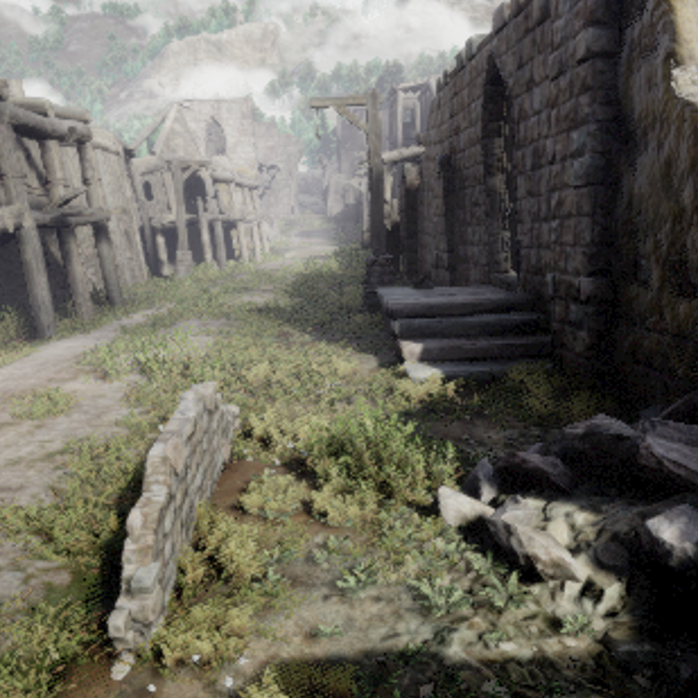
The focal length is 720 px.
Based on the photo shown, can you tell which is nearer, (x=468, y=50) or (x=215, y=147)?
(x=468, y=50)

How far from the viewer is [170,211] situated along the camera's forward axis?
115ft

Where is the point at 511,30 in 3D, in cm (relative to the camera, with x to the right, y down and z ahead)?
(266, -529, 1207)

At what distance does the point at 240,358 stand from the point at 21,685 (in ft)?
24.0

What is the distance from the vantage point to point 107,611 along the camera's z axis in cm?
493

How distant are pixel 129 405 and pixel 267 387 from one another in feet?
6.58

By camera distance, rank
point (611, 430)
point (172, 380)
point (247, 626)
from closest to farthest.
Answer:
point (247, 626), point (611, 430), point (172, 380)

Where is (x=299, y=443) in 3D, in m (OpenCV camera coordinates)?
(-0.56, 1.02, 7.80)

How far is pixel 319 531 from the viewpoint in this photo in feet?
19.9

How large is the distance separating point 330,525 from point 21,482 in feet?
10.1

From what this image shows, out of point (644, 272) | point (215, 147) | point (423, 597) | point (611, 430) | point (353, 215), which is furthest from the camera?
point (353, 215)

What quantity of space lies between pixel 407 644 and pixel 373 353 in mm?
7597

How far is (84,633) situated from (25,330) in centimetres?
1221

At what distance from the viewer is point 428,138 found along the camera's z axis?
66.1ft

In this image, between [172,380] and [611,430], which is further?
[172,380]

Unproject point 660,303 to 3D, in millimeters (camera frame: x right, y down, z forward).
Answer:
(3210, -476, 7723)

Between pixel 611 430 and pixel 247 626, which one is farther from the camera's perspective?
pixel 611 430

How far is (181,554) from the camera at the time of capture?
5526 mm

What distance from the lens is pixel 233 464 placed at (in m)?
7.54

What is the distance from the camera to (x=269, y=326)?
13.8m

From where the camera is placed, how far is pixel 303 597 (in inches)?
201

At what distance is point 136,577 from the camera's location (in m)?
4.58

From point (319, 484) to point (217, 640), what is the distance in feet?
8.06
